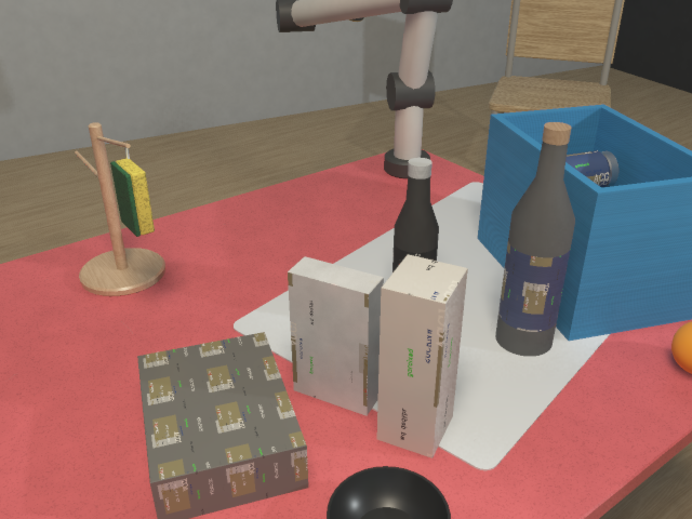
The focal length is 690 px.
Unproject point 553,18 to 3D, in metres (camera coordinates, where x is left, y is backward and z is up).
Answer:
(-0.818, -2.706, 0.951)

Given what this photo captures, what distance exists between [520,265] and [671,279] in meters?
0.238

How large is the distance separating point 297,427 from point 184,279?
1.444ft

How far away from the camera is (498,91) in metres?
2.682

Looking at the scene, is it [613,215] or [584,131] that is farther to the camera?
[584,131]

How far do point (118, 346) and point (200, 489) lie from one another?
32.2 centimetres

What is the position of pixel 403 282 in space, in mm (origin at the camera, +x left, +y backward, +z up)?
(-57, -674, -23)

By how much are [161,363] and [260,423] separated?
0.517 feet

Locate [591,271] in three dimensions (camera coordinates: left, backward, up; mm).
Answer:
(-315, -875, -16)

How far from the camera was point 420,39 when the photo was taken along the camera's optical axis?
48.80 inches

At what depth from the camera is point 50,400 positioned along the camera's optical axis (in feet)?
2.731

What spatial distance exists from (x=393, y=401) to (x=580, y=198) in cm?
35.4

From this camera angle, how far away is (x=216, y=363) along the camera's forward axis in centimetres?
79.4

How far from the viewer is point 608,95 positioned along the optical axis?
2.633 m

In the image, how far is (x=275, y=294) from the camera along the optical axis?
3.385 feet

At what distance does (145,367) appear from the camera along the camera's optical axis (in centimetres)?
78.9

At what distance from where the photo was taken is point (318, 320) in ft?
2.519

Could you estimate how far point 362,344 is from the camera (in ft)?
2.471

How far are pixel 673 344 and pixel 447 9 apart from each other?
0.682 meters
